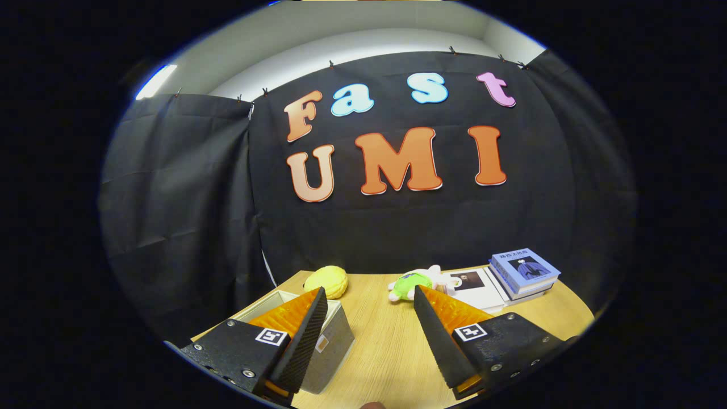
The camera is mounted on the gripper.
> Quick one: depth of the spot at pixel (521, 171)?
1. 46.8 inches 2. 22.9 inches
2
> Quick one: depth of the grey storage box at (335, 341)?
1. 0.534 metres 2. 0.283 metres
2
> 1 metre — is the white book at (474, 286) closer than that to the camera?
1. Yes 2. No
1
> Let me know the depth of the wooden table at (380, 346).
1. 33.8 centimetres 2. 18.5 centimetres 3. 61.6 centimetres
1
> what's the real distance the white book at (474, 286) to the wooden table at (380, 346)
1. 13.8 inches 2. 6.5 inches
1
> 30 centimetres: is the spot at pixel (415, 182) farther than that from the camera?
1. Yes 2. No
1
